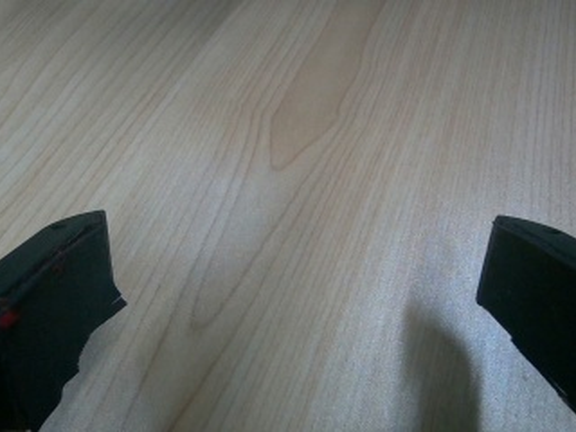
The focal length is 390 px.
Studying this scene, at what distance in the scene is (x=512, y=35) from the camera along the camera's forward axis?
0.174 m

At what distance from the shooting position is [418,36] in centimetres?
17.4

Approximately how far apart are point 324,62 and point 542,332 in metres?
0.128

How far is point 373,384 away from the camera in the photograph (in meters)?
0.101

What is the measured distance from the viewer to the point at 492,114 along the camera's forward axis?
0.150 m

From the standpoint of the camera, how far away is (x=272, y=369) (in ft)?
0.333

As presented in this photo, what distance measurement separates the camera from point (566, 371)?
0.072m

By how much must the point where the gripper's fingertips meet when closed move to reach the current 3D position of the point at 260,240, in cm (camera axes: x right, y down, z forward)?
(-1.0, 0.0, 0.7)

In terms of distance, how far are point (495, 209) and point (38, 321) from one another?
128 millimetres

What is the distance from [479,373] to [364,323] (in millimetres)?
31

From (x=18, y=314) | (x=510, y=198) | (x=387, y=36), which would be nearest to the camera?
(x=18, y=314)

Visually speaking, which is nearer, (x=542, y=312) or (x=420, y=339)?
(x=542, y=312)

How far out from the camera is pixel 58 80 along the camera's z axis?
6.25 inches

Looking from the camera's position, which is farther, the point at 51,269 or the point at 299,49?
the point at 299,49

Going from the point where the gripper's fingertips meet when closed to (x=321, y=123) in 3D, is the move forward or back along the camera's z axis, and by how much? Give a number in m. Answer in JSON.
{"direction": "forward", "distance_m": 0.033}

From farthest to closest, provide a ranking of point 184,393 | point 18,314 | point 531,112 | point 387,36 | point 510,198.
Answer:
point 387,36 > point 531,112 > point 510,198 > point 184,393 > point 18,314

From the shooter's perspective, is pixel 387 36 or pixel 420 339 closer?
pixel 420 339

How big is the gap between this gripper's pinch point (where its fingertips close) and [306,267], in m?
0.009

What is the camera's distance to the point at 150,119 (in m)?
0.147

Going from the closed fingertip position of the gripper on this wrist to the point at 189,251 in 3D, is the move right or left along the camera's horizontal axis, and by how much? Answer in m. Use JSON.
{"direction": "left", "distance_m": 0.031}

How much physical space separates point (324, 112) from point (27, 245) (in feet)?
0.365

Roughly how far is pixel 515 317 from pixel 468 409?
0.031 metres

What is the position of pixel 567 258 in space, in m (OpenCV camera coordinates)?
(0.048, 0.007, 0.070)

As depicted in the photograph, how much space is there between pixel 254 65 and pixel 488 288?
0.405ft

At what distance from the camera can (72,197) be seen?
0.128 metres

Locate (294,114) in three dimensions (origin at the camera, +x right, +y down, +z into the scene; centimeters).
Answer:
(0.2, -3.9, 14.9)

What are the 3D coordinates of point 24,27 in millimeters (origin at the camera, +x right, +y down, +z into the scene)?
(-127, -91, 179)
